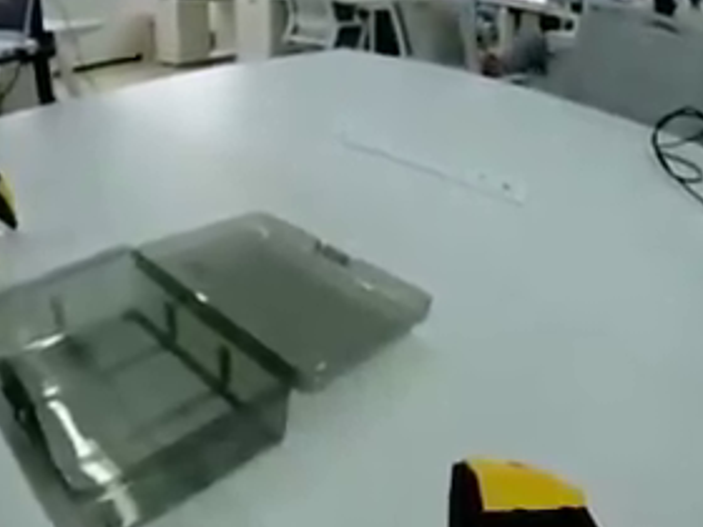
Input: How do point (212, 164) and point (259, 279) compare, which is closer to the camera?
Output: point (259, 279)
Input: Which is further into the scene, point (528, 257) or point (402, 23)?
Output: point (402, 23)
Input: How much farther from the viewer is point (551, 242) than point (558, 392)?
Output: about 16.8 cm
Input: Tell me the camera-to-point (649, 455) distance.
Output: about 26.3 cm
